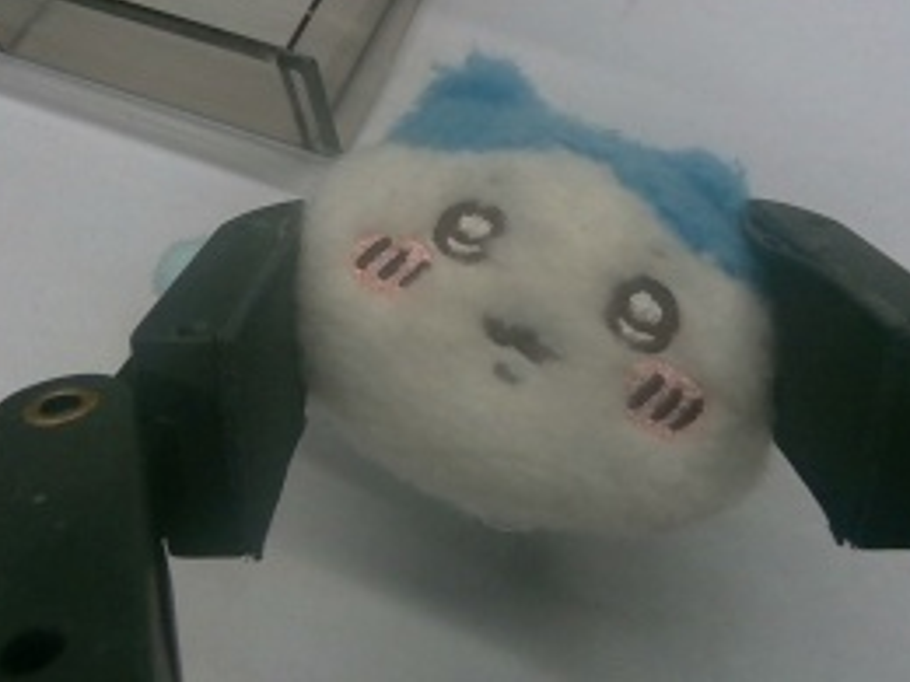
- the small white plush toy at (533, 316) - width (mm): 53
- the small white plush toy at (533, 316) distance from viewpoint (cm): 7.0
